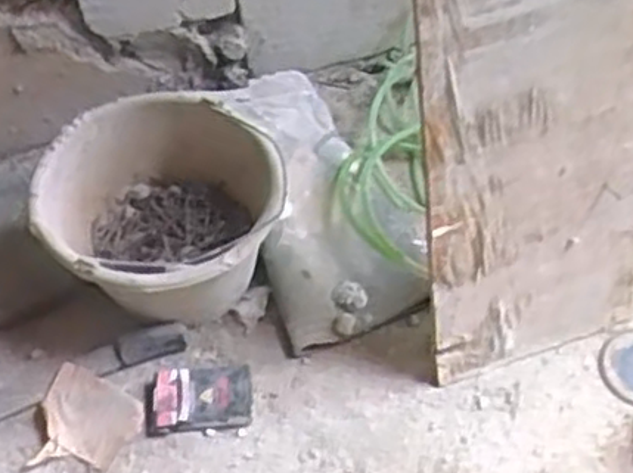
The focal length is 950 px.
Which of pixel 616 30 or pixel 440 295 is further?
pixel 440 295

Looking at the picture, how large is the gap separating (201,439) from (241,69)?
0.485m

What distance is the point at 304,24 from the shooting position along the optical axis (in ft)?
3.886

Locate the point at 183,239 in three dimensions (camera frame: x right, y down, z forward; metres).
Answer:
(-0.144, 0.003, 1.034)

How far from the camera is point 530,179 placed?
2.723ft

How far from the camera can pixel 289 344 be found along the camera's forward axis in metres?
1.010

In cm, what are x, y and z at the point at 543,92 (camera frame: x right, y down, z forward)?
(18.4, -11.7, 77.3)

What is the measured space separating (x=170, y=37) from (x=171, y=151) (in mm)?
170

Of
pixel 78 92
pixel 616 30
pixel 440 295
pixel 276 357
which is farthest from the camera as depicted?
pixel 78 92

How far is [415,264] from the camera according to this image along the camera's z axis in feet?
3.288

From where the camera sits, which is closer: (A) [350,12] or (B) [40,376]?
(B) [40,376]

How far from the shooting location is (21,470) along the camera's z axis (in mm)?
947

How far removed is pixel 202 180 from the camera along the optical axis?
3.478ft

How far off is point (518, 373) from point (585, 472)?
0.119 metres

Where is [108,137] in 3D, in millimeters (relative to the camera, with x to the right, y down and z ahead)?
(-225, -107, 1037)

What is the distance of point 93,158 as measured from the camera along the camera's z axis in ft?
3.406

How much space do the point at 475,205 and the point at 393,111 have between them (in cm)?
40.7

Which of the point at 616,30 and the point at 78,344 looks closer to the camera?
the point at 616,30

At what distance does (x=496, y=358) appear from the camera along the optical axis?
0.957 metres

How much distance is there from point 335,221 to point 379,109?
0.189m

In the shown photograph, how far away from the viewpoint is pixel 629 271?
944 millimetres

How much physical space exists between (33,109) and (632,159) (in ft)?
2.297

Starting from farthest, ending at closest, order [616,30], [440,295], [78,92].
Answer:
[78,92]
[440,295]
[616,30]
